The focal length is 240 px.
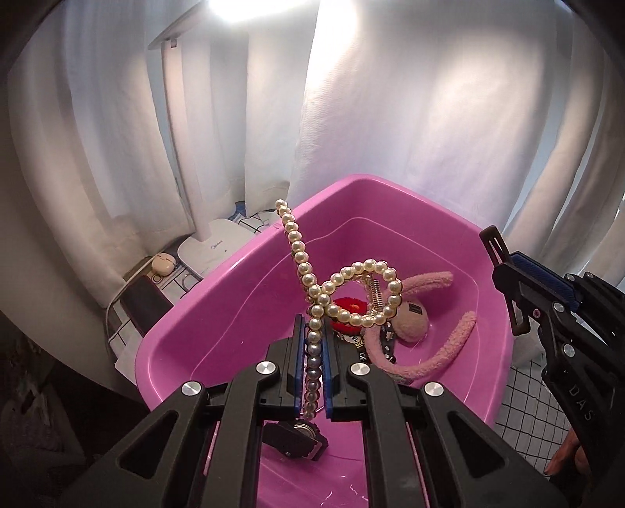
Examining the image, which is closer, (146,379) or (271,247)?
(146,379)

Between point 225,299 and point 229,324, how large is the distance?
3.4cm

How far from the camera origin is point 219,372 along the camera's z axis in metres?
0.226

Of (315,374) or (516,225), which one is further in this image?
(516,225)

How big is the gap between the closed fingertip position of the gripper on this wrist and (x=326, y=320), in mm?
22

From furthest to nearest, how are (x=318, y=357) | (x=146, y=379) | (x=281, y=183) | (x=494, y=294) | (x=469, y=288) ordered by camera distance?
(x=281, y=183), (x=469, y=288), (x=494, y=294), (x=146, y=379), (x=318, y=357)

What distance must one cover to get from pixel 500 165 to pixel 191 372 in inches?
15.39

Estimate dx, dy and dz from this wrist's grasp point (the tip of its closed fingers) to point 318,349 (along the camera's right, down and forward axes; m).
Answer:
(0.003, 0.004, -0.032)

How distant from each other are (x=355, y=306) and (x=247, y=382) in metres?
0.295

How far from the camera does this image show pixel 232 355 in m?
0.238

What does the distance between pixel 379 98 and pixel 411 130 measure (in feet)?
0.218

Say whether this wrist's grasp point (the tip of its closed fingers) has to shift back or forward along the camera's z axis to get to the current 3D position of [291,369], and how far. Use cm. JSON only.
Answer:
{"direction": "back", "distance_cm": 5.2}

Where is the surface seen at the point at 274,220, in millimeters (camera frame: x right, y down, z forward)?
(-83, -82, 499)

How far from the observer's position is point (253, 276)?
0.219m

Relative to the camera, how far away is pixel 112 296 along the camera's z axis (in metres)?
0.325

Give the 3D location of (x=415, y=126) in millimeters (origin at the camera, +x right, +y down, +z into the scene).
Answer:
(143, -186, 277)

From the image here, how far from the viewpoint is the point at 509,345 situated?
0.148 meters

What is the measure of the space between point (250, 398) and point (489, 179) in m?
0.312

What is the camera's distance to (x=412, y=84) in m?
0.246

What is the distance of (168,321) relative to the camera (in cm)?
15.1

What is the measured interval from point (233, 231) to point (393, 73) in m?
0.402

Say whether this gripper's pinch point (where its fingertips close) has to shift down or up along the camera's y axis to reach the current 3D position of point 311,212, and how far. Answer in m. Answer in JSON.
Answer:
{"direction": "up", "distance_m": 0.085}

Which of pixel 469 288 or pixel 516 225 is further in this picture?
pixel 469 288

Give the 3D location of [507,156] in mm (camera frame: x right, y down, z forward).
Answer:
(219, -116, 187)

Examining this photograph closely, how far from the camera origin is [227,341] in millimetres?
224

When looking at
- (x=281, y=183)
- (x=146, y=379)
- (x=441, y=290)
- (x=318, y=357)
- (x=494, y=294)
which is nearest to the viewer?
(x=318, y=357)

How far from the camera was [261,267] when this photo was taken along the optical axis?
0.225 m
